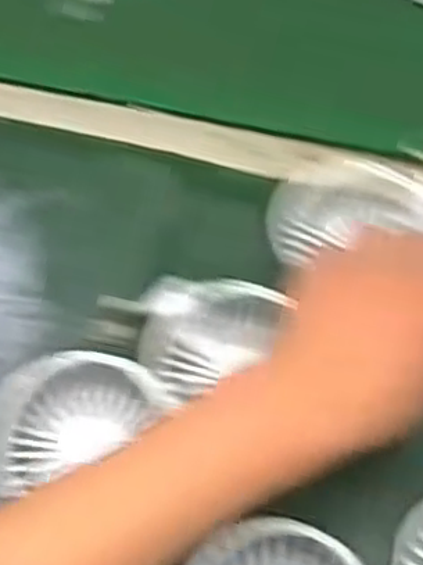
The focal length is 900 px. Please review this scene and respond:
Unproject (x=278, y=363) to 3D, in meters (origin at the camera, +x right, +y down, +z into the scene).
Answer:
(0.029, 0.035, 0.395)

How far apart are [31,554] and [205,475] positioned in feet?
0.248

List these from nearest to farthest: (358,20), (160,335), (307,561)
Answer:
(307,561) < (160,335) < (358,20)

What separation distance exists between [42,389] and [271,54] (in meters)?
0.443

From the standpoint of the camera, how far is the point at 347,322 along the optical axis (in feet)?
1.302

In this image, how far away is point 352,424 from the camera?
395mm

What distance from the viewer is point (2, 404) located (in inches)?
18.95

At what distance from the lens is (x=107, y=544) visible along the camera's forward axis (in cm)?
36.3

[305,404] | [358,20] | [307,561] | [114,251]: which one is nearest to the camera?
[305,404]

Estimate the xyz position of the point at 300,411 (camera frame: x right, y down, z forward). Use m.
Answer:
(0.038, 0.054, 0.387)

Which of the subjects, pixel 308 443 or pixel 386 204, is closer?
pixel 308 443

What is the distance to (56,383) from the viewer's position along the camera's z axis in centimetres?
50.8

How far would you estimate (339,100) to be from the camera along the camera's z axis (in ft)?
2.704

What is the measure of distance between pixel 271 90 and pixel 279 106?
1.6cm

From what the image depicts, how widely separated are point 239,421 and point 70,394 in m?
0.155

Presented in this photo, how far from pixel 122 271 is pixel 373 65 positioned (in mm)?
366

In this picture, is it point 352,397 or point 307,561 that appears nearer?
point 352,397

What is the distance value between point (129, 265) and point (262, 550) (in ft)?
0.629

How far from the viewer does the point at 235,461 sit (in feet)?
1.253

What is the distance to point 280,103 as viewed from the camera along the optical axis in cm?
83.7

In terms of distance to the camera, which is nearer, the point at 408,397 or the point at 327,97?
the point at 408,397

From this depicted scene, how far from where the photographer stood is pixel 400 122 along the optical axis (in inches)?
31.86

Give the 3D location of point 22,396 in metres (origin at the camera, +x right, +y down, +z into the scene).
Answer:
(-0.101, 0.060, 0.484)
